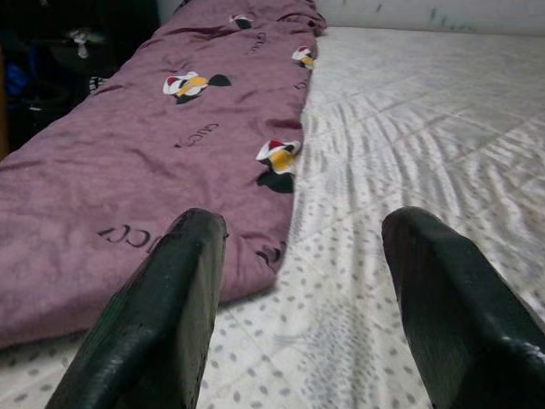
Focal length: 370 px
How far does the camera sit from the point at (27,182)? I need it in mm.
approximately 470 millimetres

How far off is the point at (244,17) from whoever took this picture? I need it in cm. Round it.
approximately 106 centimetres

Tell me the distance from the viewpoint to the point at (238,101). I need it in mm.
approximately 680 millimetres

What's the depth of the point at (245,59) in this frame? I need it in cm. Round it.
approximately 87 centimetres

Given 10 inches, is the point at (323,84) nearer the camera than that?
no

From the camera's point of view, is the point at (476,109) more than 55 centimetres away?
yes

